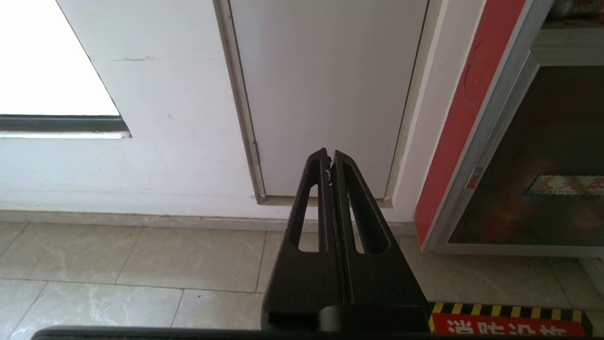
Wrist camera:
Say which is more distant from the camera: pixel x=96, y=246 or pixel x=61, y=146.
pixel x=96, y=246

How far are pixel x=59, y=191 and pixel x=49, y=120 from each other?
approximately 14.5 inches

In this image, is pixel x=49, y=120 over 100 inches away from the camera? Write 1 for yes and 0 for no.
0

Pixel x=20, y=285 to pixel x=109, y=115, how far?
approximately 33.5 inches

